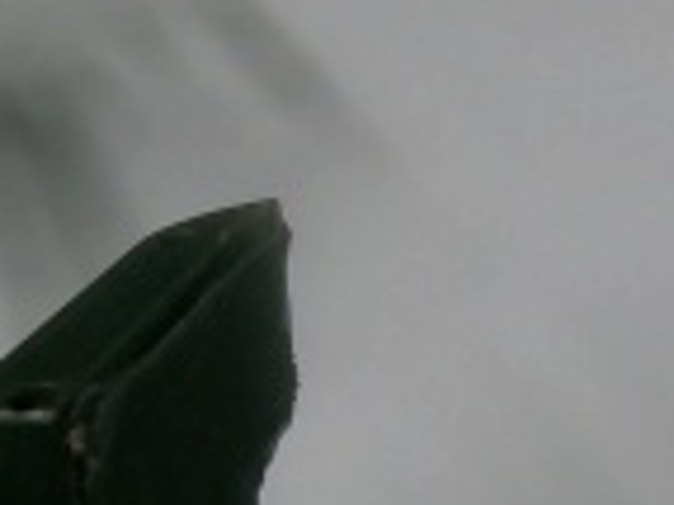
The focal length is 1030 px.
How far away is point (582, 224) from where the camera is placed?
0.300 meters

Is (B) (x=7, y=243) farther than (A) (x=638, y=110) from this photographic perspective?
Yes

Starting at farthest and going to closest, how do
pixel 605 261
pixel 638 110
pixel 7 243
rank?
pixel 7 243 > pixel 638 110 > pixel 605 261

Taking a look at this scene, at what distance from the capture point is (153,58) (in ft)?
1.360

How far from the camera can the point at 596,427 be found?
25.1cm

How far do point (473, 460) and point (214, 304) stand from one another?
0.603 feet

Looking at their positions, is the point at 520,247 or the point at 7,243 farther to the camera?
the point at 7,243

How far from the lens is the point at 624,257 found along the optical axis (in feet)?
0.942

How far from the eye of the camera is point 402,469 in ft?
0.848

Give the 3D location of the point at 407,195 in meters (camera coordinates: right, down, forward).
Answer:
(0.023, -0.018, 0.328)

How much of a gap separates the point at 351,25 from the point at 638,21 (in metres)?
0.111

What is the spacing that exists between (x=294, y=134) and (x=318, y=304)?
0.264 ft

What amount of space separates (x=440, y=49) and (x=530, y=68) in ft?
0.123

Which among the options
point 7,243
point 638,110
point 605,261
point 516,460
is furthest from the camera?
point 7,243

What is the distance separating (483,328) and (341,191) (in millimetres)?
77

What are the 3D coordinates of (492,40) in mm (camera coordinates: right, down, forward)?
(58, -79, 376)

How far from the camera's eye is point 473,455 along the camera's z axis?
0.255m

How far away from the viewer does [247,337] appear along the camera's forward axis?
0.289 ft

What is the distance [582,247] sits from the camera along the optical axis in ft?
0.965

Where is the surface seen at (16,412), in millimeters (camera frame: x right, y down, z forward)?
(-19, 10, 69)

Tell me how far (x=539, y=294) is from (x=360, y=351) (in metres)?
0.052

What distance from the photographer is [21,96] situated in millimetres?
415
